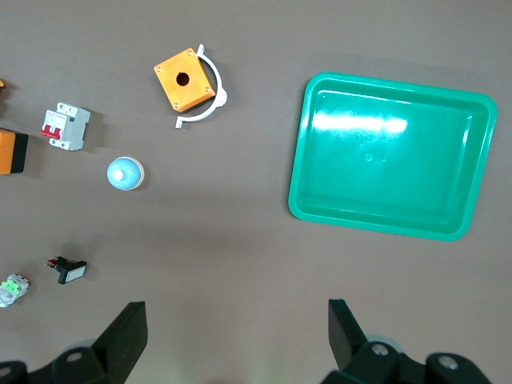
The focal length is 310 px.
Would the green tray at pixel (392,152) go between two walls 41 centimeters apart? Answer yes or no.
yes
